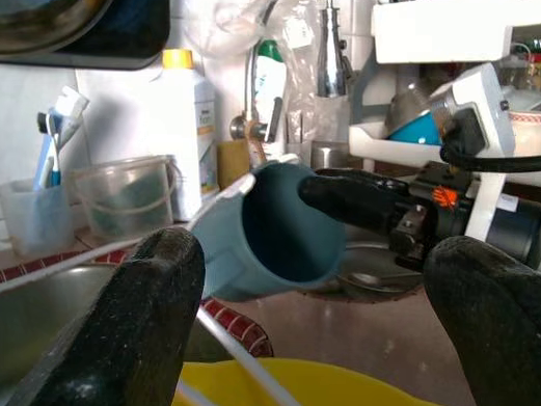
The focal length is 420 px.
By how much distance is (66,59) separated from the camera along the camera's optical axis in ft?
1.68

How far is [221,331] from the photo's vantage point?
230 millimetres

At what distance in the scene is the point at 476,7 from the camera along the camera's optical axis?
62.7cm

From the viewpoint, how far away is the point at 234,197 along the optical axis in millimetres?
247

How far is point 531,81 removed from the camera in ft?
2.65

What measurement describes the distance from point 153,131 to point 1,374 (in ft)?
1.10

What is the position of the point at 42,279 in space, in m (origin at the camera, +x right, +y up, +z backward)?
(-0.249, -0.084, -0.458)

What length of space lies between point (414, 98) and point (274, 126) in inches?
13.15

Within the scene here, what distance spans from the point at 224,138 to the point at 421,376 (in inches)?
20.69

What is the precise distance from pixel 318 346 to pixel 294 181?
0.13 m

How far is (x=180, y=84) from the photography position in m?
0.55

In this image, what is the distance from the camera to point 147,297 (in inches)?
2.65

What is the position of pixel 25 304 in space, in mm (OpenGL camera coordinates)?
(-264, -110, -452)

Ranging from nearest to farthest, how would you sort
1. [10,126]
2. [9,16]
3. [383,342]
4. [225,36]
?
[383,342], [9,16], [10,126], [225,36]

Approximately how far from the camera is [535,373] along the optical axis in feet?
0.20

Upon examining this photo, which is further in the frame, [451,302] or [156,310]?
[451,302]

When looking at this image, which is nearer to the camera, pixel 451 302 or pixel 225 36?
pixel 451 302

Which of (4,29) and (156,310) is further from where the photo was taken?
(4,29)

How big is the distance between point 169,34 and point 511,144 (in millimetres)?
538

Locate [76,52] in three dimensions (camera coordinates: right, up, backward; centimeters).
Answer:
(-22.9, 17.8, -50.4)

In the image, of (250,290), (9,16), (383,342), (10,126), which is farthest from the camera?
(10,126)

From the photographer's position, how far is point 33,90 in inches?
20.04

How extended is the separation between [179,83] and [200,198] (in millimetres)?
154
